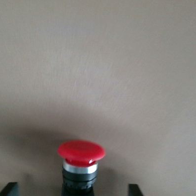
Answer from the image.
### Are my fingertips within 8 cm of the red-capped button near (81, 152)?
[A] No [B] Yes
B

